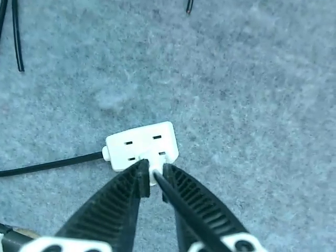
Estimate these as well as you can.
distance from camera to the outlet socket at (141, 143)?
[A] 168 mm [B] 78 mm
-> [A] 168 mm
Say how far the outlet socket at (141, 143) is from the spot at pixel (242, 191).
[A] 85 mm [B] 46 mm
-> [A] 85 mm
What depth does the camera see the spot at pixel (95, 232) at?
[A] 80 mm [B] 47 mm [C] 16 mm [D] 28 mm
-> [A] 80 mm
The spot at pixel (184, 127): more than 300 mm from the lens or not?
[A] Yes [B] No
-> [B] No
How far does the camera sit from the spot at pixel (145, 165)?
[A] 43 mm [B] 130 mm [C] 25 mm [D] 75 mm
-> [B] 130 mm
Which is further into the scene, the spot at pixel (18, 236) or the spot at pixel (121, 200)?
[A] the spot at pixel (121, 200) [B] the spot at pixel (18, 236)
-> [B] the spot at pixel (18, 236)
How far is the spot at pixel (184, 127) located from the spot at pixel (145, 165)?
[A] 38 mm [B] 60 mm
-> [B] 60 mm
